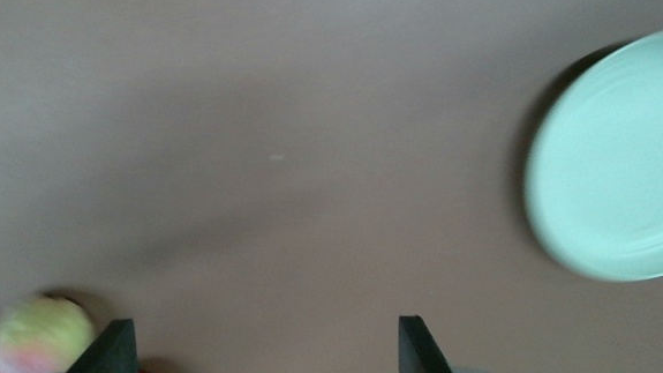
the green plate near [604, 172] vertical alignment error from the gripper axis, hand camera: 22 mm up
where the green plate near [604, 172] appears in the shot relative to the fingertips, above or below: above
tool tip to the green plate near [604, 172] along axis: 245 mm
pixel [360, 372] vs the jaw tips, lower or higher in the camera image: lower
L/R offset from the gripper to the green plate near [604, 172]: 297 mm right
